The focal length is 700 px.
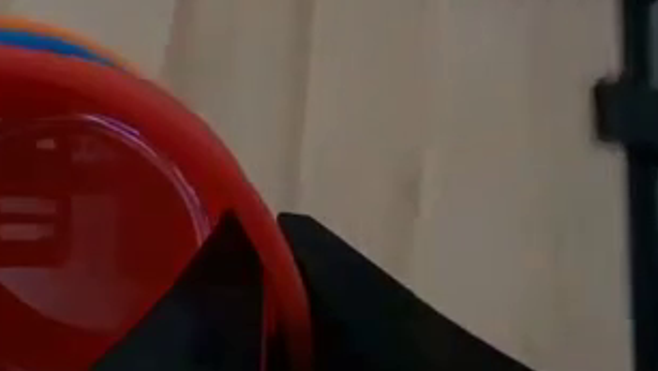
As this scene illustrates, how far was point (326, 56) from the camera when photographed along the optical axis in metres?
0.226

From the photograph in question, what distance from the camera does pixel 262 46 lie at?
0.214 metres

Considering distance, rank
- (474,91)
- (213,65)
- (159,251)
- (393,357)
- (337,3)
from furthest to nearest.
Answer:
1. (474,91)
2. (337,3)
3. (213,65)
4. (159,251)
5. (393,357)

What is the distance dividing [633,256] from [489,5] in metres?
0.113

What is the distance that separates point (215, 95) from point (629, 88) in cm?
18.2

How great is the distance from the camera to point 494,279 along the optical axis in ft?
0.827

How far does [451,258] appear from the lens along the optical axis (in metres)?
0.243

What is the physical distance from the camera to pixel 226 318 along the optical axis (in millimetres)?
71

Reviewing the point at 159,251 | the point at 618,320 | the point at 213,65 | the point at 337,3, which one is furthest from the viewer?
the point at 618,320

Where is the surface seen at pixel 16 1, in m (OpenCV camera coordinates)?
(-0.083, -0.049, 0.172)

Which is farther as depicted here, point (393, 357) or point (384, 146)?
point (384, 146)

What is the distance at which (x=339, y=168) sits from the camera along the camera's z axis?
0.223 meters

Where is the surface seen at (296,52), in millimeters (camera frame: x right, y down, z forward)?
(-10, -42, 220)

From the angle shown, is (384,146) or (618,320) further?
(618,320)

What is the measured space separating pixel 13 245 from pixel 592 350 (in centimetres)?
22.1

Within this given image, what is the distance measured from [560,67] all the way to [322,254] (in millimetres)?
227

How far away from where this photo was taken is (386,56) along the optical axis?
0.790 feet

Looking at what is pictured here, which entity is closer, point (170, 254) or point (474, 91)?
point (170, 254)

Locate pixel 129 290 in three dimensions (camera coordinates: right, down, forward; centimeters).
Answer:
(-3.6, 1.9, 12.4)

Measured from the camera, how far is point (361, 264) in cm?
8.9

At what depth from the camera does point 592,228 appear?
0.935 feet

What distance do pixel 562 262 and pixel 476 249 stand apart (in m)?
0.041

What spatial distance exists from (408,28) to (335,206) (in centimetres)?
7.2
